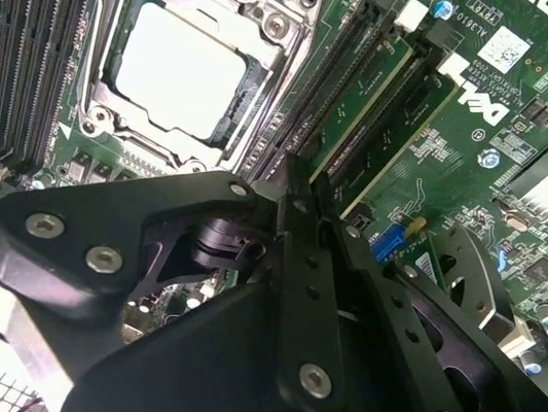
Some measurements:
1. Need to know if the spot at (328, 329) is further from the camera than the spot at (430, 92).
Nope.
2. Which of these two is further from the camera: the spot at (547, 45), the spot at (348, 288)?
The spot at (547, 45).
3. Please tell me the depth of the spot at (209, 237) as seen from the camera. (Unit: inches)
4.5 inches.
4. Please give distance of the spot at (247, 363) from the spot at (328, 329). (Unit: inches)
0.7 inches.
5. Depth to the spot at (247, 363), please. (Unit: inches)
2.8 inches.
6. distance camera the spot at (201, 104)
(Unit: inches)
6.3 inches.
